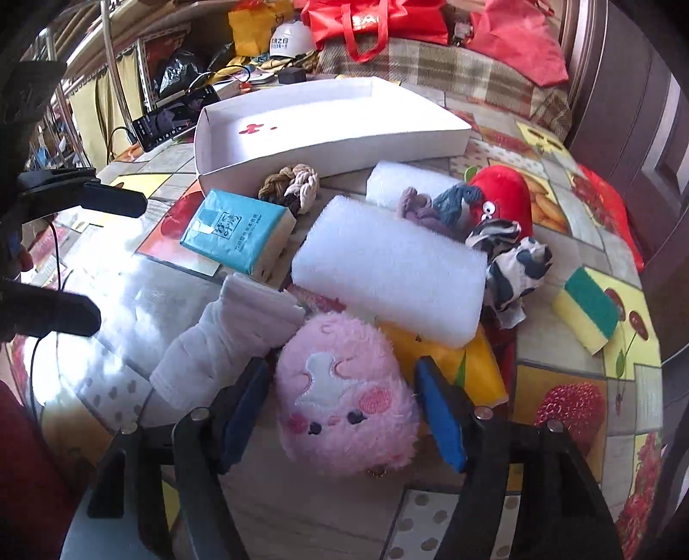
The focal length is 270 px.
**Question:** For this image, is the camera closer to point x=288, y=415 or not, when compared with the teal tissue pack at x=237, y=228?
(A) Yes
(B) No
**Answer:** A

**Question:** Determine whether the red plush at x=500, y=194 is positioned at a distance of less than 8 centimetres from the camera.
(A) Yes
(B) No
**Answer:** B

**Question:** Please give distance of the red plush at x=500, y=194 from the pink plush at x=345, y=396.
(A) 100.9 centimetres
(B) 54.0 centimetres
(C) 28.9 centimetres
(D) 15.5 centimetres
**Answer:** D

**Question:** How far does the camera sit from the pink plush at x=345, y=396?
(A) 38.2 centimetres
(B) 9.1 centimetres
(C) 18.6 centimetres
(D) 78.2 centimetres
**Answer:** B

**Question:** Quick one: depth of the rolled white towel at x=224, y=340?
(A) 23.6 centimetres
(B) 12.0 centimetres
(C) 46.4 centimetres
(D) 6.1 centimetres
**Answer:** B

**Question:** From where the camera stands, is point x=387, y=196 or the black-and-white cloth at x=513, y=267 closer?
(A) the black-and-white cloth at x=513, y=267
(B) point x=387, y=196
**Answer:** A

